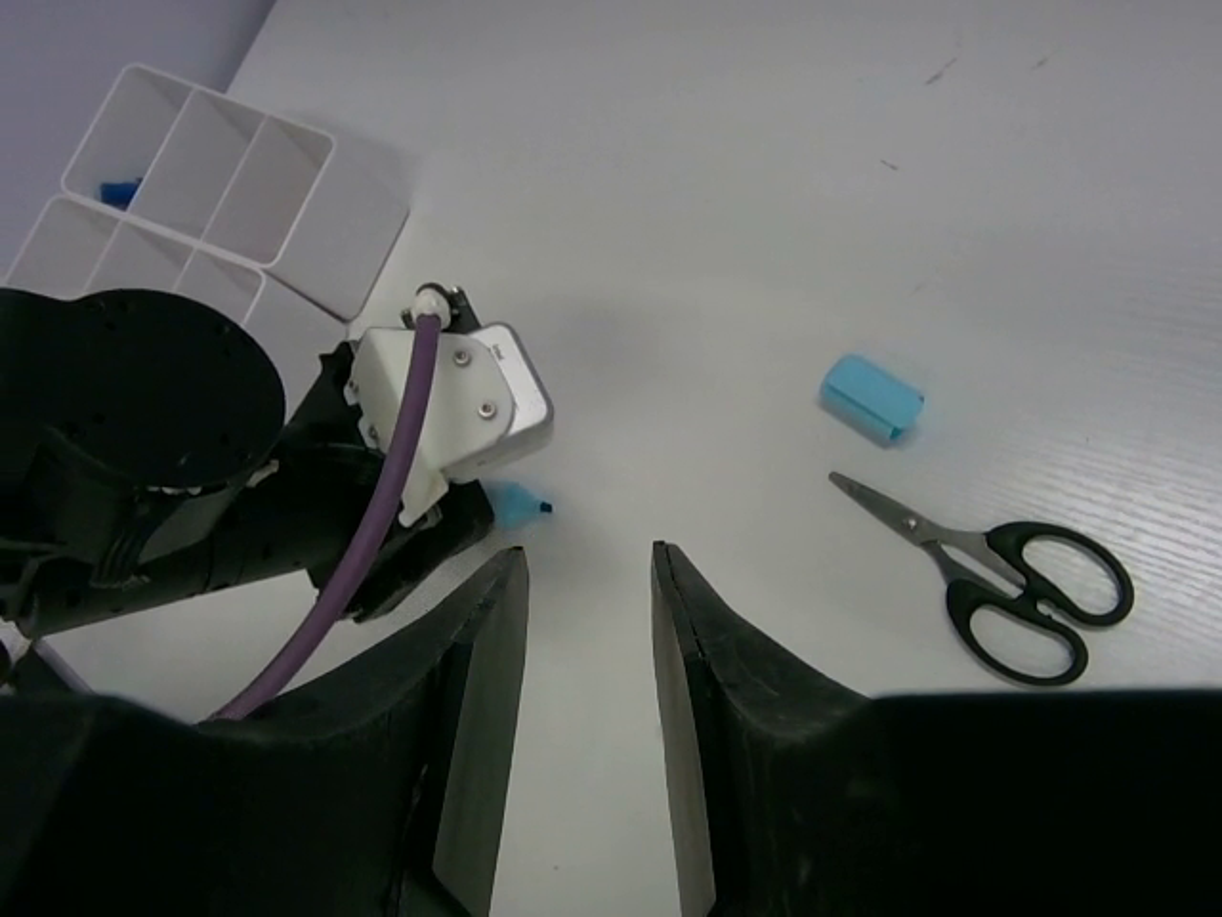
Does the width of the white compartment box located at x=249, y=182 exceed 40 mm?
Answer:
yes
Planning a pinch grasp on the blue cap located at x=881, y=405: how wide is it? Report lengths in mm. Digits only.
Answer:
26
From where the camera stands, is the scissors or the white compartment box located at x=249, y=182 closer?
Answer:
scissors
